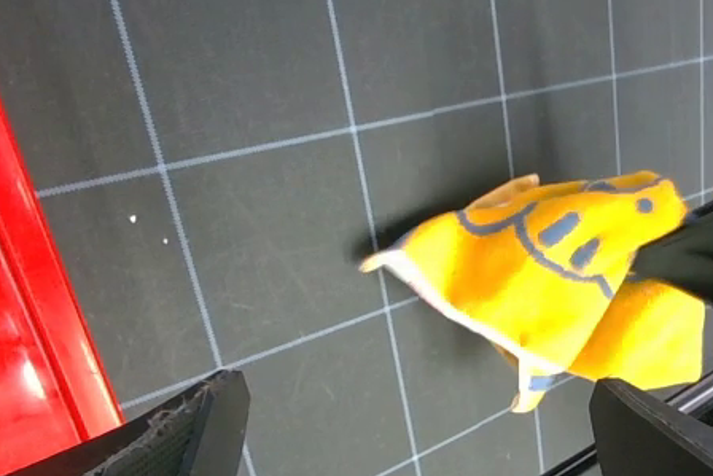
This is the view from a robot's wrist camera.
How far is it from the fingertips to the towel located at x=524, y=266? Measure in centimetres. Number only.
Answer:
20.3
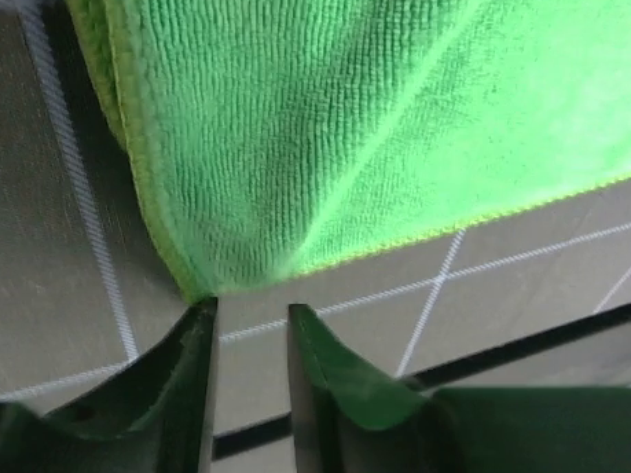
How far is it from the fingertips to the green towel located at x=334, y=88? Measure in centimetres. Number only.
Answer:
7.0
